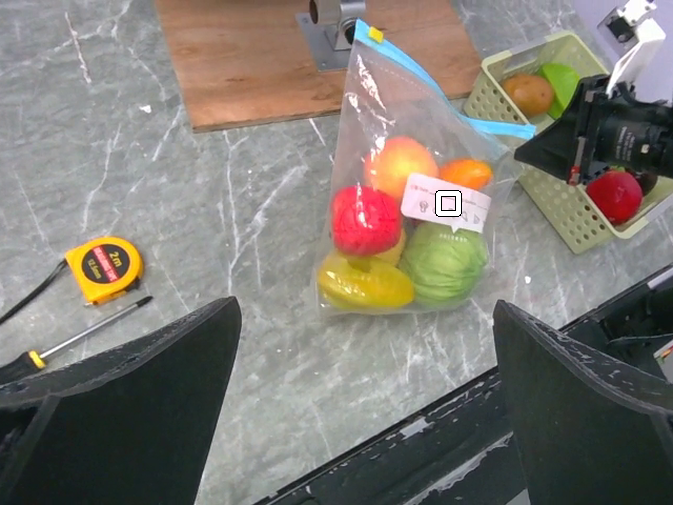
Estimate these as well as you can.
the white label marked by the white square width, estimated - 41 millimetres
